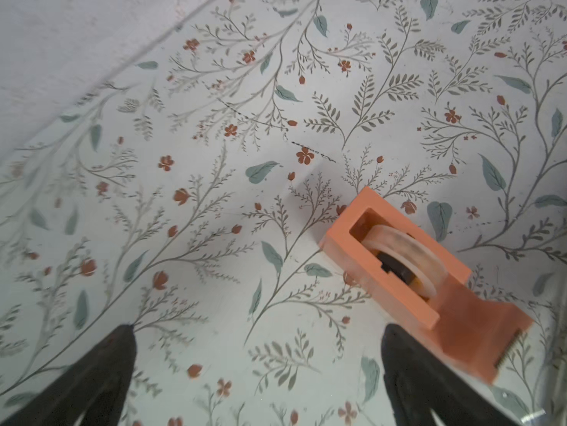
Estimate depth: the tape roll seen at (386, 240). Roughly is fine. Answer in a sentence. Answer: The tape roll seen at (386, 240) sits 153 mm from the camera.
What's the horizontal offset of the tape roll seen at (386, 240) from the tool tip in this view? Roughly is fine. Answer in a sentence. Answer: The lateral move that lines the hand up with the tape roll seen at (386, 240) is 72 mm to the right.
Right or left: which way to slide the gripper toward the orange dispenser seen at (468, 330)? Answer in a sentence. Answer: Aligning the TCP with the orange dispenser seen at (468, 330) requires a shift to the right.
Teleop check — nudging the hand 20 mm forward, would it still be short of the orange dispenser seen at (468, 330)? True or false? Answer: True
